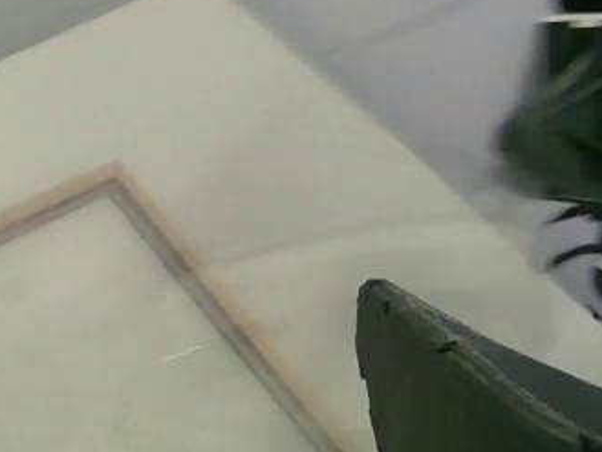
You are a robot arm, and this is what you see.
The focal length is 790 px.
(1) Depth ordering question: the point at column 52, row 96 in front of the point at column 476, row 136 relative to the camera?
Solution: yes
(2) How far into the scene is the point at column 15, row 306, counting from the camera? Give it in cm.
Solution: I'd say 61.6 cm.
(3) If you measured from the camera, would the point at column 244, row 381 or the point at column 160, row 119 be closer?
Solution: That would be the point at column 244, row 381.
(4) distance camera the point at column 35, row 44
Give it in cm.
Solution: Close to 79.0 cm.
